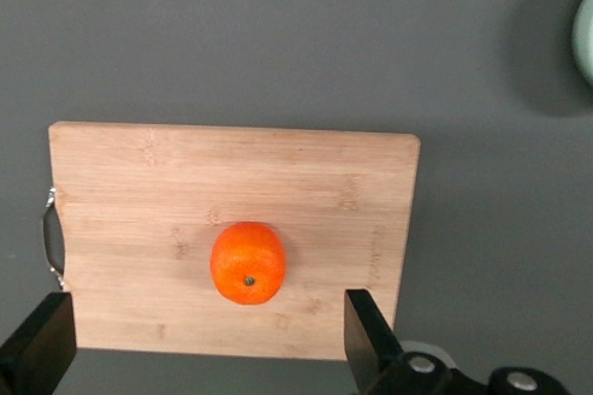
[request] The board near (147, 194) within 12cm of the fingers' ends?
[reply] No.
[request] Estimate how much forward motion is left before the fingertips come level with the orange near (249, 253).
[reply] 22cm.
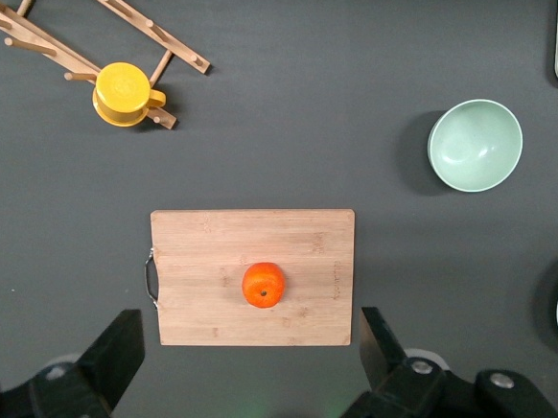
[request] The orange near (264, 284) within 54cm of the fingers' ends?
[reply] Yes.
